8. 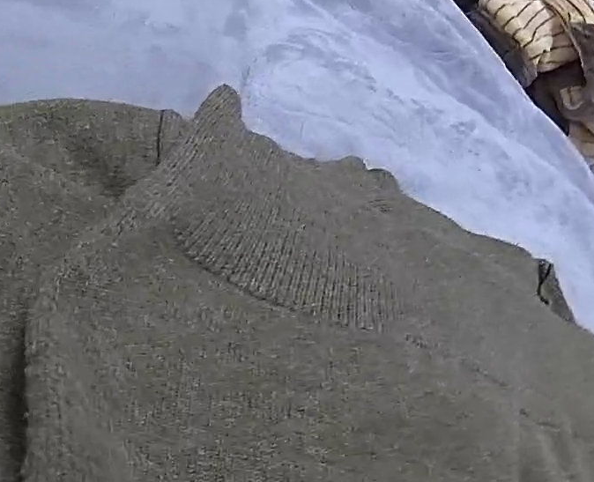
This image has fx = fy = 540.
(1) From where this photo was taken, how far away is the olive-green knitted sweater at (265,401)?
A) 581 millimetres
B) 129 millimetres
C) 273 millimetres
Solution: B
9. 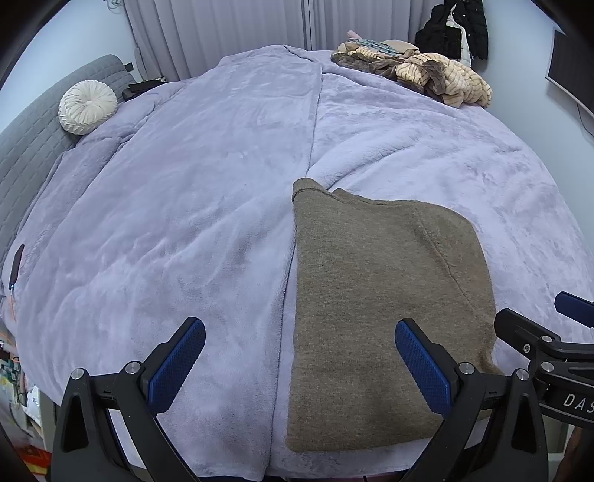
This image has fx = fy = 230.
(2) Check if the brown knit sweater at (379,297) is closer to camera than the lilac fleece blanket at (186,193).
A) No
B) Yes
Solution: B
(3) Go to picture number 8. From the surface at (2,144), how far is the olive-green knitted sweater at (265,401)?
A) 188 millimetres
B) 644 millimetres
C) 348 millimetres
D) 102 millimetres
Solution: D
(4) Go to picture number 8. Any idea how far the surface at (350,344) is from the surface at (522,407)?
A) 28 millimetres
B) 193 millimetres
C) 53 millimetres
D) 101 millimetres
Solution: D
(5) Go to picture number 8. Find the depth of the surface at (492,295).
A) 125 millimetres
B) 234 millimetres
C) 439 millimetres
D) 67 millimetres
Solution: B
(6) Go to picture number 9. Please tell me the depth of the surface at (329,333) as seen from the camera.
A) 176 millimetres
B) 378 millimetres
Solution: A
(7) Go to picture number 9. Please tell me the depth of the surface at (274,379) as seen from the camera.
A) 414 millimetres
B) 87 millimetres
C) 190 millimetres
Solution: C
